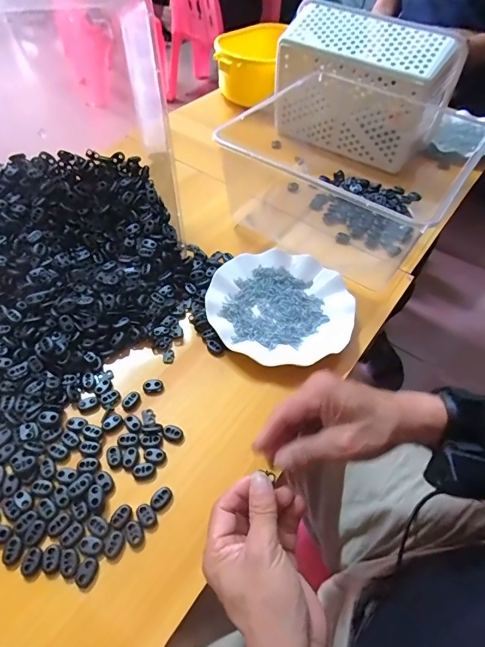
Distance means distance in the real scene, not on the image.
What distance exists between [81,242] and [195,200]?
239 millimetres

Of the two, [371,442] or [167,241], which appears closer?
[371,442]

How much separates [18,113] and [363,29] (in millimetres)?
546

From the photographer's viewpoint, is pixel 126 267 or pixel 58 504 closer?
pixel 58 504

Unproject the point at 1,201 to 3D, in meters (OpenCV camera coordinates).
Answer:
(-0.311, -0.158, 0.512)

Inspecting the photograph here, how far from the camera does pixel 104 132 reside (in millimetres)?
553

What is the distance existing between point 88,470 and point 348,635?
28.9cm

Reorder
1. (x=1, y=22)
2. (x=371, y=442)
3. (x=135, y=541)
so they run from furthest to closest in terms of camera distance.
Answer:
(x=1, y=22) → (x=135, y=541) → (x=371, y=442)

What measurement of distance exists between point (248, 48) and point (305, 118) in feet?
0.800

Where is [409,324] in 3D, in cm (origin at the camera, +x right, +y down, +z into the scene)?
(51.9, 0.5, 120.5)

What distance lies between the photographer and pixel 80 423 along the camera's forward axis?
0.405m

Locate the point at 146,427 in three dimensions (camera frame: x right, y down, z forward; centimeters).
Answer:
(-9.9, 10.7, 40.3)

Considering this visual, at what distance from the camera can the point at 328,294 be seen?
0.519 meters

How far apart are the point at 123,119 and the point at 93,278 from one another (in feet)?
0.770

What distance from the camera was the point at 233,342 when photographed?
0.459 meters

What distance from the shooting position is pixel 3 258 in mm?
485

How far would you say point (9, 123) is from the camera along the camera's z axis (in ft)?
1.684

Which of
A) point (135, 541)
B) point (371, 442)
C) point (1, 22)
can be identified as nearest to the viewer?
point (371, 442)

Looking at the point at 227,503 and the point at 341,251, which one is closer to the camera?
the point at 227,503

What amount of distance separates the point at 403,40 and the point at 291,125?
22.5 centimetres

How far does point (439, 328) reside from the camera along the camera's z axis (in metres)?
1.187

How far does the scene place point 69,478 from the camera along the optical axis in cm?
37.2

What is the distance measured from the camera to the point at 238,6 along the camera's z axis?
160.5 centimetres
